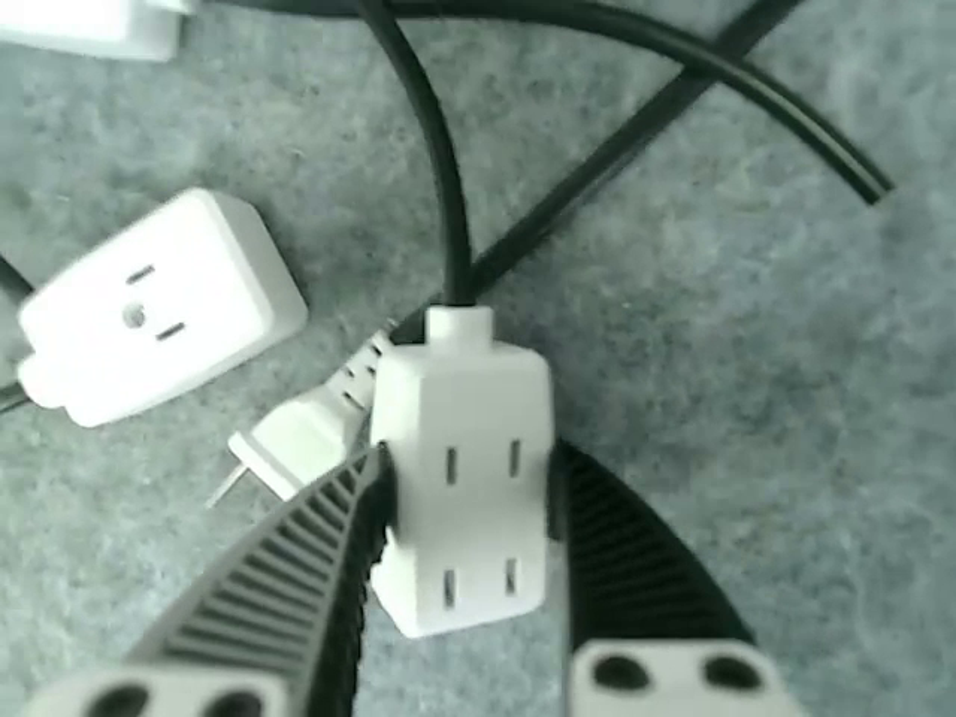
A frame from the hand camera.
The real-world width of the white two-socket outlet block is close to 0.025 meters.
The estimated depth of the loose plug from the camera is 0.126 meters.
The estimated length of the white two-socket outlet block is 0.051 meters.
